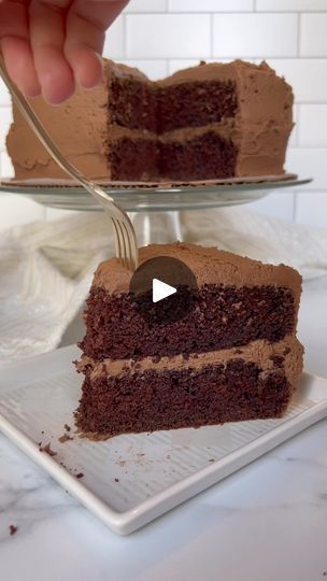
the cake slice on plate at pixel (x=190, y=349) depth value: 0.48m.
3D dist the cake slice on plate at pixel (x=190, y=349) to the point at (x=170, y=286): 0.04m.
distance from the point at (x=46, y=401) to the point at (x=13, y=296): 0.17m.
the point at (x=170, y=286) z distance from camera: 0.47m.
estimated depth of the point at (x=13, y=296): 0.64m.
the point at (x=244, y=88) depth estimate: 0.72m.
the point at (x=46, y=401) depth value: 0.48m.
